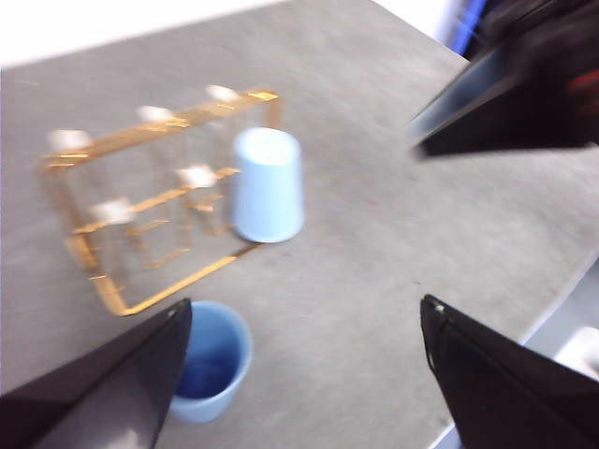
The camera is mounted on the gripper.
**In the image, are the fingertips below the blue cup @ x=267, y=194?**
Yes.

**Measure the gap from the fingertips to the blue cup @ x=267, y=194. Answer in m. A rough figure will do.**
From the end effector fingertips to the blue cup @ x=267, y=194 it is 0.33 metres.

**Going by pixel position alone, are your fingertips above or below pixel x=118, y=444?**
The fingertips appear above pixel x=118, y=444 in the photo.

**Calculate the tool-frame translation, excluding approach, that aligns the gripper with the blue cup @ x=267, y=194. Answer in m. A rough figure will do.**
To line the gripper up with the blue cup @ x=267, y=194 in its own frame, it should move 0.04 metres to the left and 0.05 metres down.

